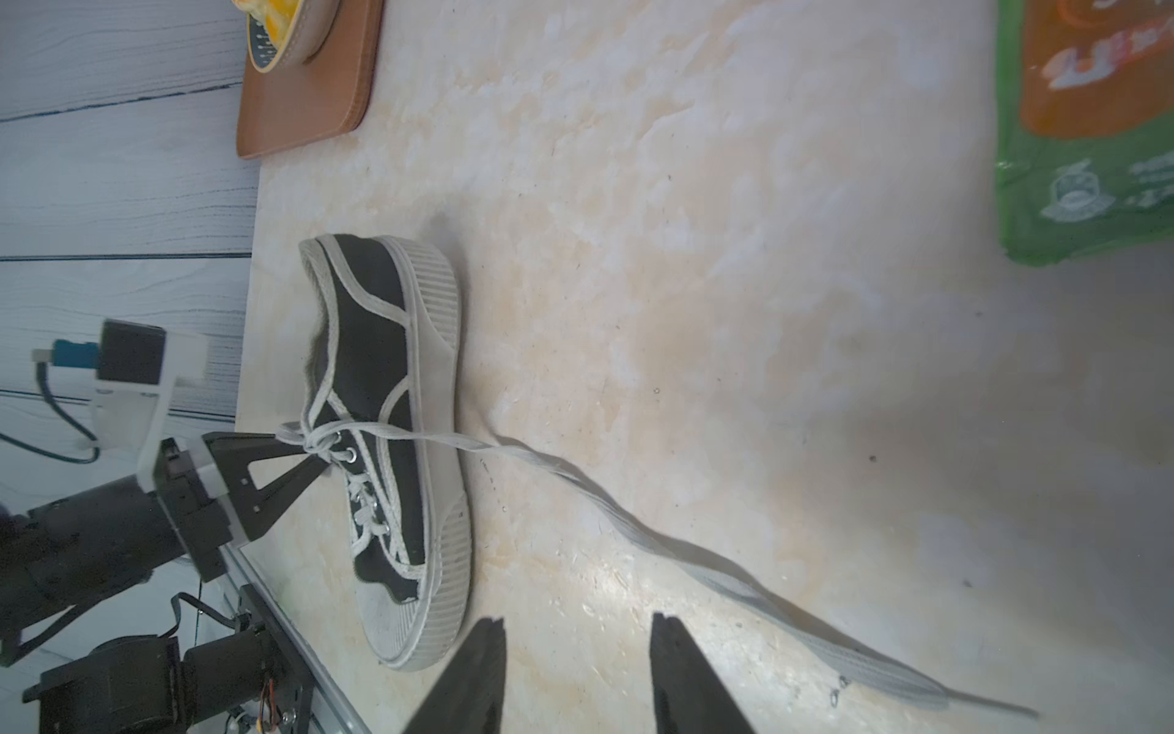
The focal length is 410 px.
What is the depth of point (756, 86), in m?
0.16
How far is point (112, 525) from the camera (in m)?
0.23
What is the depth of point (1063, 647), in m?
0.11
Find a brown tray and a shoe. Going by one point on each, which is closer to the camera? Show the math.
Brown tray: at (303, 103), depth ≈ 42.7 cm
Shoe: at (381, 370), depth ≈ 22.8 cm
Comparison: 22.8 < 42.7
Answer: shoe
